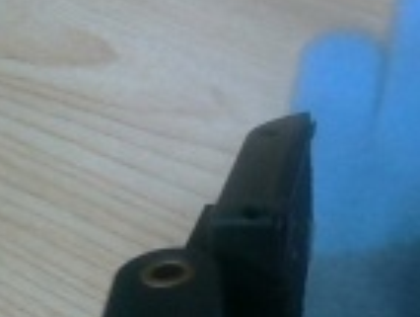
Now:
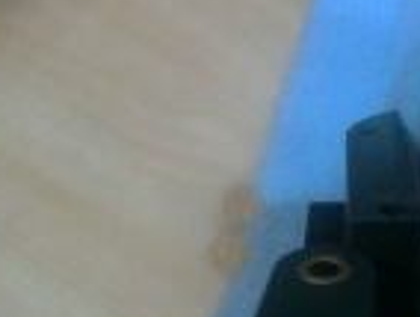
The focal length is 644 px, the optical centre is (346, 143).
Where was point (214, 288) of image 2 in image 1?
out of view
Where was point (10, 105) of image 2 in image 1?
out of view
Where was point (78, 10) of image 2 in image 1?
out of view
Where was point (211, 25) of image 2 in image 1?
out of view
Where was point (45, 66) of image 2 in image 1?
out of view
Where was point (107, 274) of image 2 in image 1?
out of view
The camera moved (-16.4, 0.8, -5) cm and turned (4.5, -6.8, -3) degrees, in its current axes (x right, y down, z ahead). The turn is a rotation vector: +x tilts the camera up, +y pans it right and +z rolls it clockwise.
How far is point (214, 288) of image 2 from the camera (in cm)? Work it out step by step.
Match in image 1: out of view, so can't triangulate
Depth ~ 20.9 cm
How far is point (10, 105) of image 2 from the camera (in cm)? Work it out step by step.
Match in image 1: out of view, so can't triangulate
Depth ~ 25.7 cm
